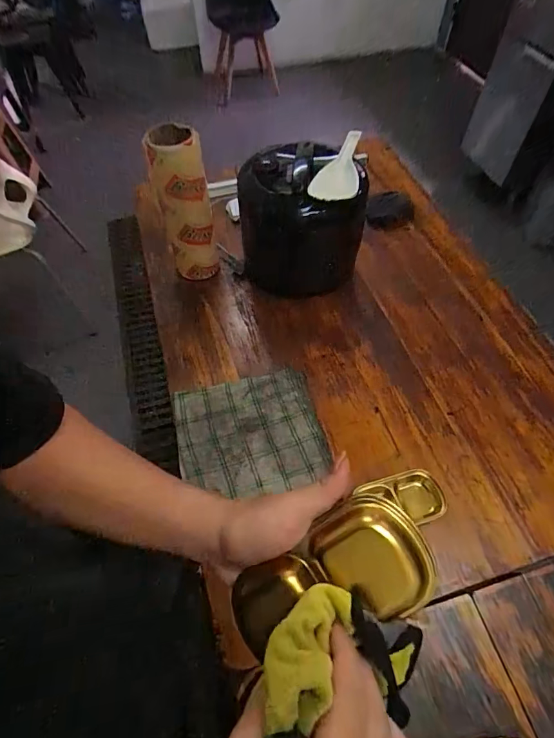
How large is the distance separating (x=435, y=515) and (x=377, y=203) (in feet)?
2.686

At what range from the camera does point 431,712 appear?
54.3cm

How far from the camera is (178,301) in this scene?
1027 mm

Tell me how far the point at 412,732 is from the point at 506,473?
0.433 m

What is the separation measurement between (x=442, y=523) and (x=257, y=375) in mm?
435

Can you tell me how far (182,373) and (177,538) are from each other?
1.922 ft

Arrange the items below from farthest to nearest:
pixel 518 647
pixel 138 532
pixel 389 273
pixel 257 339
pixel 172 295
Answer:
pixel 389 273
pixel 172 295
pixel 257 339
pixel 518 647
pixel 138 532

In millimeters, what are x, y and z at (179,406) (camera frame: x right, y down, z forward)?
(-191, 74, 799)

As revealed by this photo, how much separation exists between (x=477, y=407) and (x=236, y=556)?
689mm

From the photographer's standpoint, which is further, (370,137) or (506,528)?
(370,137)

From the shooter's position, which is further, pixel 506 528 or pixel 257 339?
pixel 257 339

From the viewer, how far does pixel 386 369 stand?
34.16 inches

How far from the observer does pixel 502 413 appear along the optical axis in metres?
0.814

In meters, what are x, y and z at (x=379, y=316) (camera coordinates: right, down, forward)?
(0.243, -0.125, 0.972)

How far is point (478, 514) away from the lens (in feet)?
2.295

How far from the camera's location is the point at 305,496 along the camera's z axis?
285 mm

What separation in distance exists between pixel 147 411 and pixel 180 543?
1.371ft

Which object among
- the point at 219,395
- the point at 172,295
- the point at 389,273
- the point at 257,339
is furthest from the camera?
the point at 389,273

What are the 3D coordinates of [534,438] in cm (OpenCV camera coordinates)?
(49.7, 13.3, 78.6)

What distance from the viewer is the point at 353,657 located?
231mm

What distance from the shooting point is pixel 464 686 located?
56.2 centimetres

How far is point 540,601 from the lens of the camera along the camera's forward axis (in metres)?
0.624

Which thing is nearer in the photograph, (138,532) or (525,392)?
(138,532)
